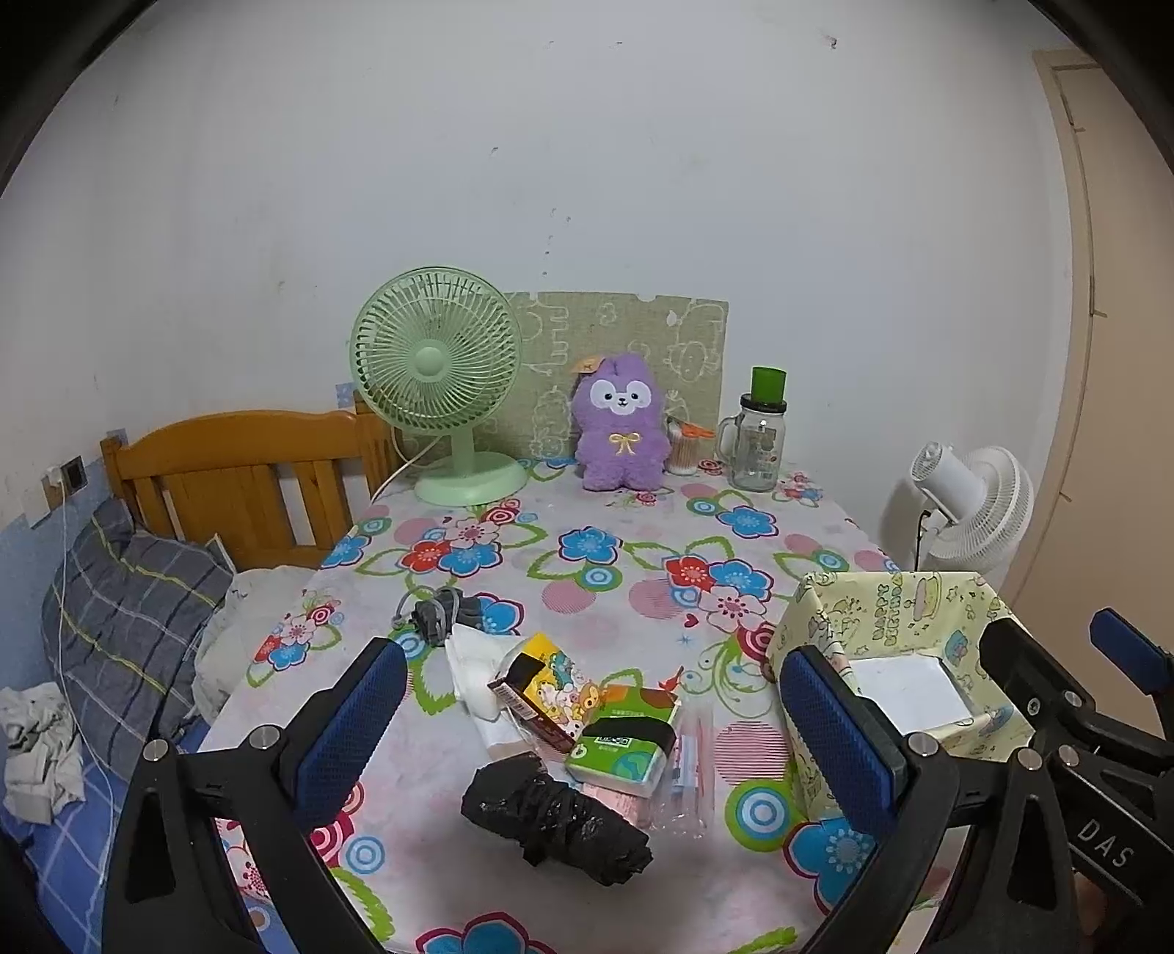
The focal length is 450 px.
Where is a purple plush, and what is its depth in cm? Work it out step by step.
Position in the image: (621, 422)
Endpoints: (577, 426), (665, 420)
Size in pixels = √((665 - 577)² + (426 - 420)²) = 88 px
Real size ≈ 13.3 cm
Distance from the camera = focal length × real size / size in pixels = 450 × 13.3 / 88 = 68.0 cm
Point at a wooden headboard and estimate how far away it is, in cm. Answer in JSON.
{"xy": [243, 478], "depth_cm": 72.8}
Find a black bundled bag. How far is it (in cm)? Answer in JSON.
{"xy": [555, 815], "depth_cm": 20.7}
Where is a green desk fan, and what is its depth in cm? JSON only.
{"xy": [439, 382], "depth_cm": 49.7}
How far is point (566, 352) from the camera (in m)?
0.708
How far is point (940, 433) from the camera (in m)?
0.783
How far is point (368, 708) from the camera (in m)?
0.084
